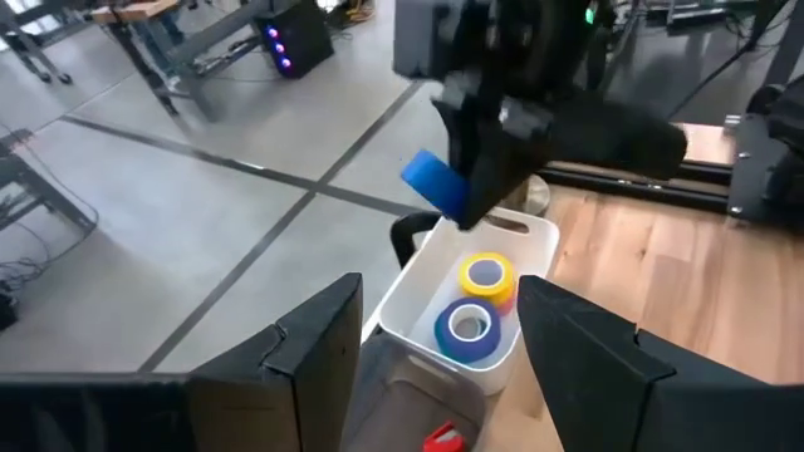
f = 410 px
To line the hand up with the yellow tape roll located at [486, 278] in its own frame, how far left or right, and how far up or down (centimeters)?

Aligning the claw with the yellow tape roll located at [486, 278] in the gripper's frame takes 8.2 centimeters to the right and 15.6 centimeters down.

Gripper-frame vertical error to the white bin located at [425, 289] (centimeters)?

The gripper's vertical error to the white bin located at [425, 289], expressed in its own frame, is 18.0 centimeters down.

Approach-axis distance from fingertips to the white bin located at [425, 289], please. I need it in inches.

The axial distance from the jaws to the white bin located at [425, 289] is 13.5 inches.

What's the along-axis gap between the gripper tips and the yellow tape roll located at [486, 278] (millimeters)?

The fingertips would draw level with the yellow tape roll located at [486, 278] after a forward move of 324 millimeters.

